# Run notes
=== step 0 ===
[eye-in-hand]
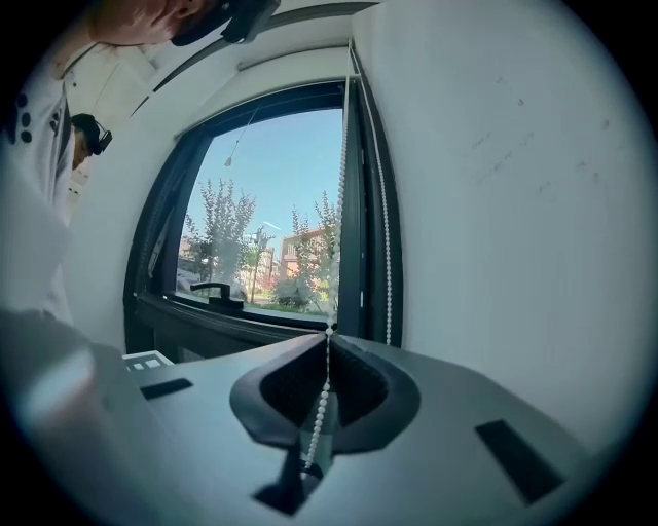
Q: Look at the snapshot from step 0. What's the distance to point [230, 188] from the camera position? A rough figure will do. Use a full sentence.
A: Point [230, 188] is at a depth of 448 millimetres.
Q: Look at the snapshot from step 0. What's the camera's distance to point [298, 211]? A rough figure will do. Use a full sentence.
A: The distance from the camera to point [298, 211] is 388 millimetres.
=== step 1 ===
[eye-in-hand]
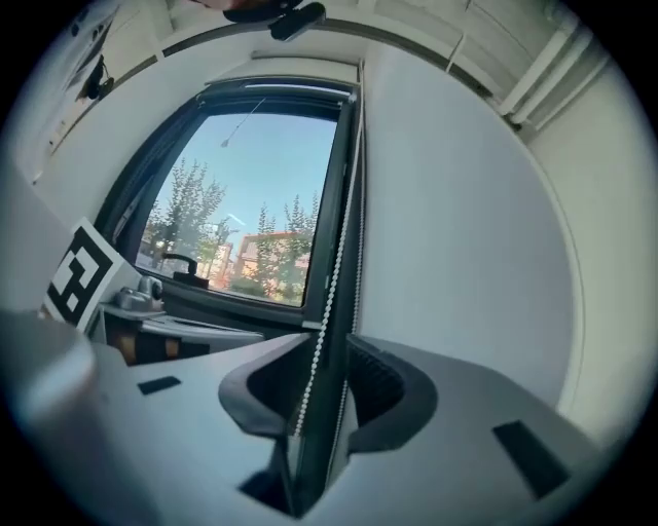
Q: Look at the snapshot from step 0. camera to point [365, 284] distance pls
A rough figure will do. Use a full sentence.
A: Point [365, 284] is at a depth of 228 millimetres.
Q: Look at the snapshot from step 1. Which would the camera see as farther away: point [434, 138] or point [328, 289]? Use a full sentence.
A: Of point [434, 138] and point [328, 289], the more distant from the viewpoint is point [328, 289].
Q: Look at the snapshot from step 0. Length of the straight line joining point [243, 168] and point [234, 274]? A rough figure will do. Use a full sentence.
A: The direct distance between point [243, 168] and point [234, 274] works out to 361 millimetres.
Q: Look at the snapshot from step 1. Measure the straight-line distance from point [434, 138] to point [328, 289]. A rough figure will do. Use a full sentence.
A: The Euclidean distance from point [434, 138] to point [328, 289] measures 251 millimetres.
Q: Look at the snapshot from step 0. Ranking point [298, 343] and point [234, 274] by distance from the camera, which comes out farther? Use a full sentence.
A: Seen from the camera, of point [298, 343] and point [234, 274] the further one is point [234, 274].
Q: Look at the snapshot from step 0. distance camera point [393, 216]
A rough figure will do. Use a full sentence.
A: The estimated depth of point [393, 216] from the camera is 197 millimetres.
